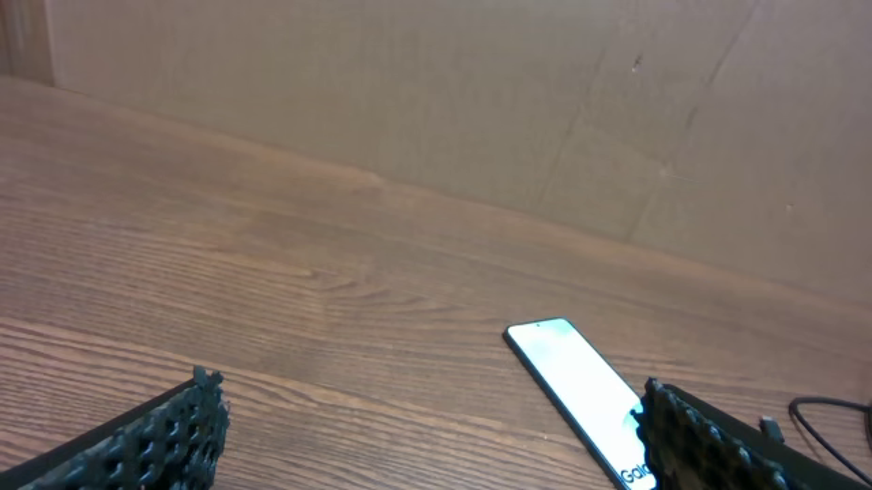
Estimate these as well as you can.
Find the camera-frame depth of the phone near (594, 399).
Maybe 13.4 inches.
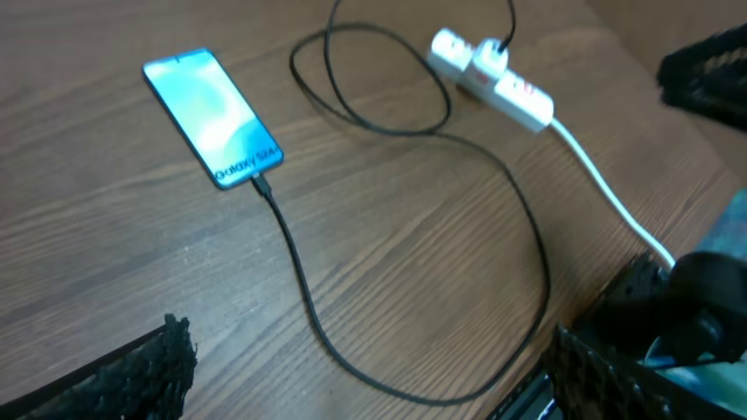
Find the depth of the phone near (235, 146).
Maybe 15.0 inches.
